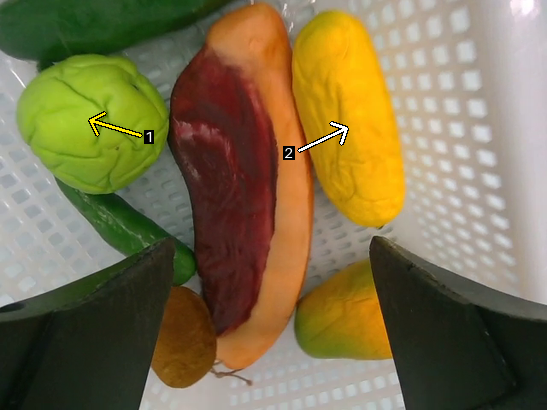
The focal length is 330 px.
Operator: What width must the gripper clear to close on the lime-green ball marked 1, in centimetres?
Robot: 6.4
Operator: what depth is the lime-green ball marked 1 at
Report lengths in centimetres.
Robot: 14.9
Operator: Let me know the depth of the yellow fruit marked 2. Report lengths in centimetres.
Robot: 15.8
